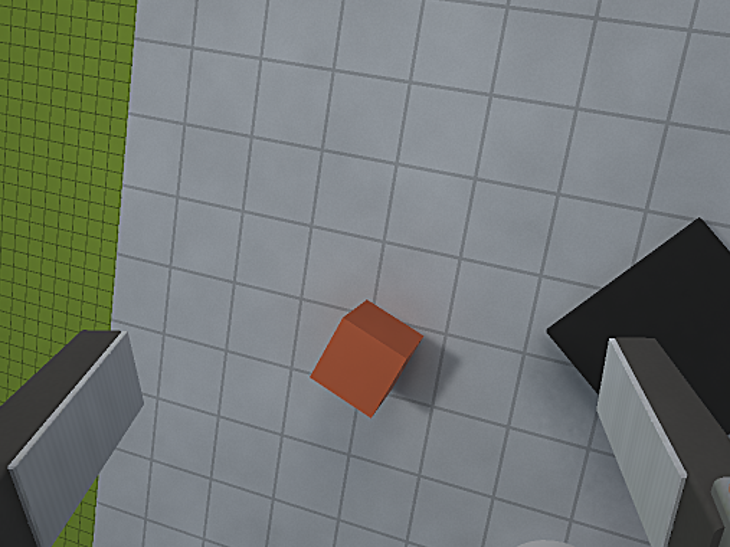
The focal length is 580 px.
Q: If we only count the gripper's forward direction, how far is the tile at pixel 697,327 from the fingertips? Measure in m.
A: 0.094 m from the fingertips.
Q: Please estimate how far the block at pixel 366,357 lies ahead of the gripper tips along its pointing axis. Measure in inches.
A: Looks like 3.7 in.
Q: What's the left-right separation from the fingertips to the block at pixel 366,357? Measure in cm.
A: I'd say 1.2 cm left.
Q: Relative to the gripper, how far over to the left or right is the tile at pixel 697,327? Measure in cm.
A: Roughly 12.2 cm right.
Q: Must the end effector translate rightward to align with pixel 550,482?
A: yes
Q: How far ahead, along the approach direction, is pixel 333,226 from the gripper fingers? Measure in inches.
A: It's 5.6 in.
